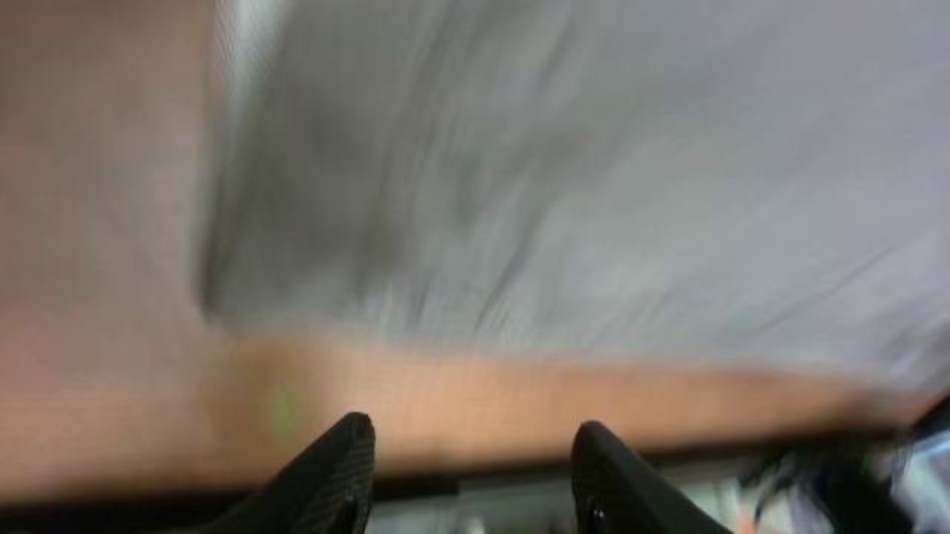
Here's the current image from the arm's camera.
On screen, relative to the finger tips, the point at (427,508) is lower.
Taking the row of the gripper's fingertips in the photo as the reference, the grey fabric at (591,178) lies above it.
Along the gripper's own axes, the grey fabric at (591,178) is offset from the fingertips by 45 millimetres right, 22 millimetres up and 111 millimetres forward.
